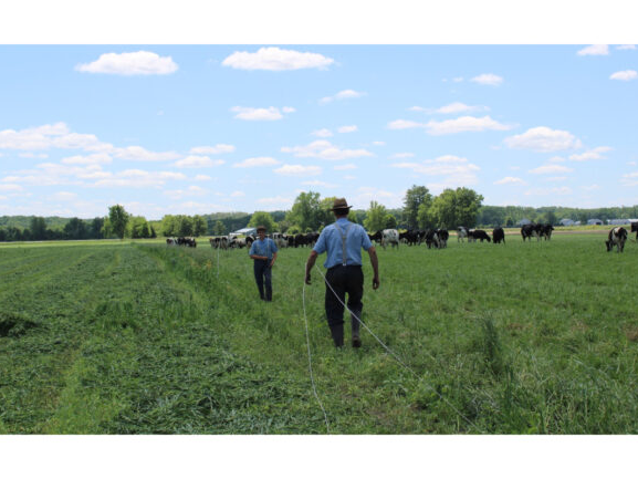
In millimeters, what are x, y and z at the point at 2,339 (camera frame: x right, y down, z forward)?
(-5936, 1869, 8700)

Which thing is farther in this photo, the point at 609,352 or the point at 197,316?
the point at 197,316

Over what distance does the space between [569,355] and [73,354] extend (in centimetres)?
780

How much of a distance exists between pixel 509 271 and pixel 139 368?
15068 millimetres

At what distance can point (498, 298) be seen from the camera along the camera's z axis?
475 inches

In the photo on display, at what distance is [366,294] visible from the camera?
1288 cm

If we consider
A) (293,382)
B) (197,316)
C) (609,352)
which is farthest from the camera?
(197,316)

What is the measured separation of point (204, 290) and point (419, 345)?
362 inches

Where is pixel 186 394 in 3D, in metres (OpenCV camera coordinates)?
(-1.54, 1.80, 5.37)

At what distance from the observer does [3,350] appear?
7942 mm

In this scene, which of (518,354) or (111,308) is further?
(111,308)

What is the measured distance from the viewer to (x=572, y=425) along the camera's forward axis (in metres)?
4.02

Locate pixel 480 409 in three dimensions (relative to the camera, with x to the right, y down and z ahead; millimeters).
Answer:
(1645, 1736, 4693)

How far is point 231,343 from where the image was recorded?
7856 millimetres

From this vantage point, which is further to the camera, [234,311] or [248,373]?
[234,311]

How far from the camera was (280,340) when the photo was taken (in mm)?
8000

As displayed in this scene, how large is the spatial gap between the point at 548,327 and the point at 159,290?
1135 cm

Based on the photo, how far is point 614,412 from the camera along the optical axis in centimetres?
413

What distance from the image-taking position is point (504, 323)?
356 inches

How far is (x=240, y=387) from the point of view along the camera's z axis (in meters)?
5.56

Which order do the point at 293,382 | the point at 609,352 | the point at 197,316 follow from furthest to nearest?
the point at 197,316 > the point at 609,352 > the point at 293,382

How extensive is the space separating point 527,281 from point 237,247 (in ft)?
158

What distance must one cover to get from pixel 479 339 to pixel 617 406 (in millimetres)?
2629
